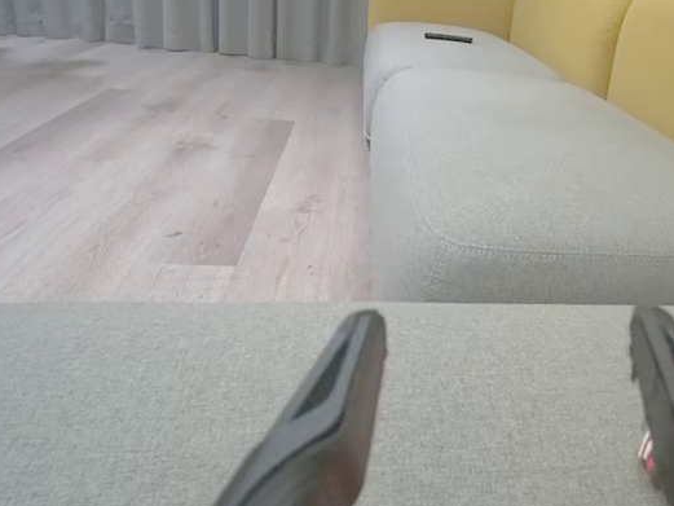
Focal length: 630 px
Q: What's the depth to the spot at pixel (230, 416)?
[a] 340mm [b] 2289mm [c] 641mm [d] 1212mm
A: [a]
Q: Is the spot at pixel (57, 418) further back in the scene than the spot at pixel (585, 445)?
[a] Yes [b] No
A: [a]
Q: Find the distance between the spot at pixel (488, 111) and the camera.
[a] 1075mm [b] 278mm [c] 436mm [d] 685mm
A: [a]
